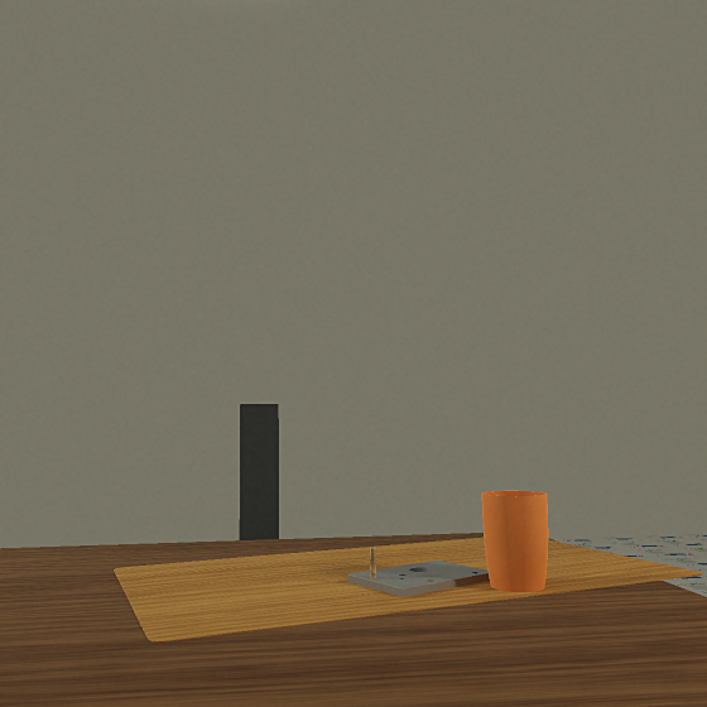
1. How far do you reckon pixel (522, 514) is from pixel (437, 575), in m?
0.124
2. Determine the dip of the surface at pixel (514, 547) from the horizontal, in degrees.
87
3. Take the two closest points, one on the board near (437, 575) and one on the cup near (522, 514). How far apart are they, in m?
0.010
